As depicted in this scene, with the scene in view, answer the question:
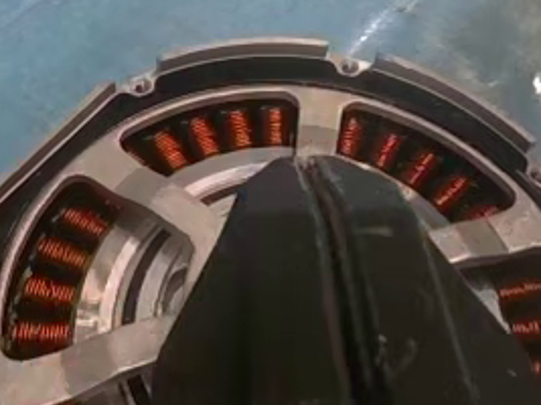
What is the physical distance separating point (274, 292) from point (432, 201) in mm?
63

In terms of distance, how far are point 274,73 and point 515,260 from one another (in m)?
0.047

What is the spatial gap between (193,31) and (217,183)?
0.066 metres

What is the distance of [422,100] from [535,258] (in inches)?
1.21

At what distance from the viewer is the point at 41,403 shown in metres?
0.105

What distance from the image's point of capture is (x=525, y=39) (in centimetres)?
18.7

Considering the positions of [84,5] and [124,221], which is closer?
[124,221]

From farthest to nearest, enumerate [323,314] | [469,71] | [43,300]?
[469,71]
[43,300]
[323,314]

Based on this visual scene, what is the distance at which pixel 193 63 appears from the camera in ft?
0.425

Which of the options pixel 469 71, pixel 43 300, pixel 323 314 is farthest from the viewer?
pixel 469 71

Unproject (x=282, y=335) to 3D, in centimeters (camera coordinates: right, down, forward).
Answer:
(0.1, 1.0, 6.4)

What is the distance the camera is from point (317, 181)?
90 millimetres

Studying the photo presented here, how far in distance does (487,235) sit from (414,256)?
48mm

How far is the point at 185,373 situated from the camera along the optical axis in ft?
0.219

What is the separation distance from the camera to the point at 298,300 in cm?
6.7

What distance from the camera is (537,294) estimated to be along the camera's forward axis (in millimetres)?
117

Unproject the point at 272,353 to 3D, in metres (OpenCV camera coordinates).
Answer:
(0.000, 0.011, 0.063)

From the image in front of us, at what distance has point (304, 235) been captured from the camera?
0.248 feet

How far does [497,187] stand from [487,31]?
0.075 meters

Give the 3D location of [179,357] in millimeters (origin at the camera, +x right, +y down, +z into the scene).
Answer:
(-8, 13, 69)

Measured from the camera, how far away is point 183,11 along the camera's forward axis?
0.182m

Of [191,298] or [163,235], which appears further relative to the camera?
[163,235]

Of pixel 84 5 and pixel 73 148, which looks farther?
pixel 84 5
